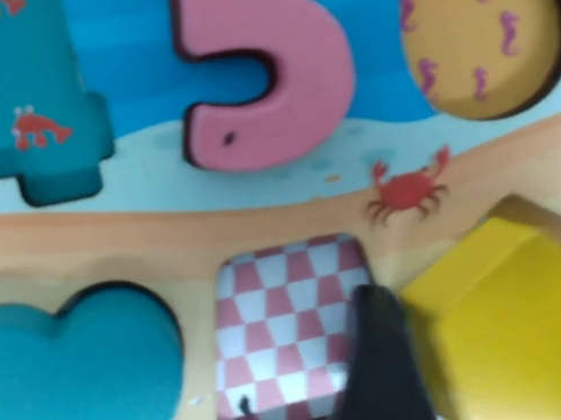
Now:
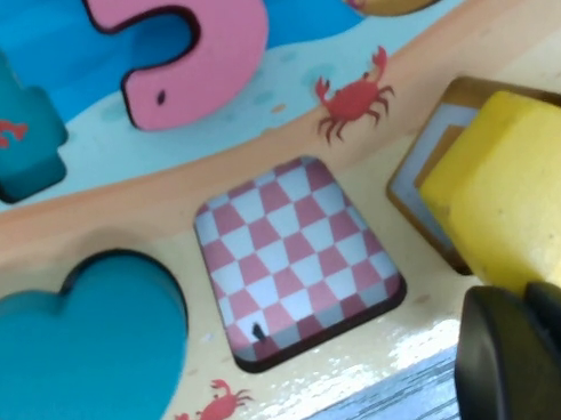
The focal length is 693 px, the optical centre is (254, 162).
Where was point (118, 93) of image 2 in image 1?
[179, 121]
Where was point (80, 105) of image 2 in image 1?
[137, 124]
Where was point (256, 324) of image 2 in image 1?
[245, 397]
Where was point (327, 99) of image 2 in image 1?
[381, 183]
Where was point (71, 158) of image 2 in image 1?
[111, 174]
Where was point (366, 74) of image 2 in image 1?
[425, 168]
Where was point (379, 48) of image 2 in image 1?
[444, 146]
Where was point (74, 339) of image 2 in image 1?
[61, 370]
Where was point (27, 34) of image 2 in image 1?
[107, 39]
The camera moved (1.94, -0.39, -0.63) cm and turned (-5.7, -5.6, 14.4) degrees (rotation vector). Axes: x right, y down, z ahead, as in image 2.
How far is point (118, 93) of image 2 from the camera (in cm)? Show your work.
In image 1: (179, 121)
Lens distortion: small
Corrected for the turn = (179, 121) rotated by (5.7, 5.6, -14.4) degrees = (229, 64)
Parallax in x = 229 − 118 = 111 px
Pixels from centre = 229 − 254 = -25 px
Depth = (focal length × move right − pixels from centre × move ahead) / parallax = (693 × 1.94 − (-25) × (-0.63)) / 111 = (1344.42 − 15.75) / 111 = 1328.67 / 111 = 12.0 cm
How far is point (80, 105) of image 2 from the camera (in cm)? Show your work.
In image 1: (137, 124)
Lens distortion: small
Corrected for the turn = (137, 124) rotated by (5.7, 5.6, -14.4) degrees = (190, 78)
Parallax in x = 190 − 80 = 110 px
Pixels from centre = 190 − 254 = -64 px
Depth = (focal length × move right − pixels from centre × move ahead) / parallax = (693 × 1.94 − (-64) × (-0.63)) / 110 = (1344.42 − 40.32) / 110 = 1304.1 / 110 = 11.9 cm
